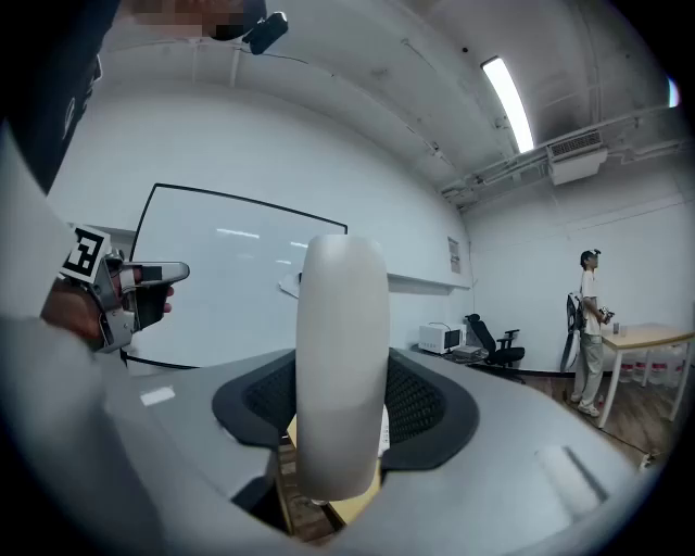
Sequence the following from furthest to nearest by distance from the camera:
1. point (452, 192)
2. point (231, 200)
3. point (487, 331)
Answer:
point (452, 192) > point (487, 331) > point (231, 200)

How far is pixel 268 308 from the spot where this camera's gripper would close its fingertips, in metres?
0.807

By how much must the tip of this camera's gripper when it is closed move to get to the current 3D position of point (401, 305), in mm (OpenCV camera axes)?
(604, 294, 1642)

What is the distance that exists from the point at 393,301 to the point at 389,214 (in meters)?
0.912

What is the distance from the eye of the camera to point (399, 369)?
73 mm

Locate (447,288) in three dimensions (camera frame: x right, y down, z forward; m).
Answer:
(1.572, 0.218, 2.328)

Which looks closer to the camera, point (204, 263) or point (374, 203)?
point (204, 263)

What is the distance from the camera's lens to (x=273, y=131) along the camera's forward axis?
3.416 feet

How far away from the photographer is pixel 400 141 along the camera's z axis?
172.1 centimetres

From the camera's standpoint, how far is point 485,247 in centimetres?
240.3

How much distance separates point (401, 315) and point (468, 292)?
5.813 feet

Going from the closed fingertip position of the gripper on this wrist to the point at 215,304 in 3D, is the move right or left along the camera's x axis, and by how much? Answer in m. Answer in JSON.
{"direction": "left", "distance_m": 0.626}

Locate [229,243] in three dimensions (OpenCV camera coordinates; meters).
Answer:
(-0.599, -0.156, 0.729)

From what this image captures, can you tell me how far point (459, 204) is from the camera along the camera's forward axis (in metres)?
2.683

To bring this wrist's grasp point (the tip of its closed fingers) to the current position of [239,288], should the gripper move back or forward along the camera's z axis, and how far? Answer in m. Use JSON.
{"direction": "forward", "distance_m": 0.627}

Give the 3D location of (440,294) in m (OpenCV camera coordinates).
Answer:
(1.354, 0.298, 2.195)

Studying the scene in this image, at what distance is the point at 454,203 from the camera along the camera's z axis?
8.767 ft

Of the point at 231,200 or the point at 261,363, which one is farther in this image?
the point at 231,200

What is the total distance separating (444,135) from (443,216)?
1200mm

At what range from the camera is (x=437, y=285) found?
2.176m

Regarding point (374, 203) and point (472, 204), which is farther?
point (472, 204)

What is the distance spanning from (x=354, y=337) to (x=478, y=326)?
3.101 metres

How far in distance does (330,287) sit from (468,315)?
323.6cm

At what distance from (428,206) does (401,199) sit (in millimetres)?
617

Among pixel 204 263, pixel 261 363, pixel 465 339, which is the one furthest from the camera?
pixel 465 339

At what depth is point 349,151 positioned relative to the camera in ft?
4.837

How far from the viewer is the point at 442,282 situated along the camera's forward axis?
6.512ft
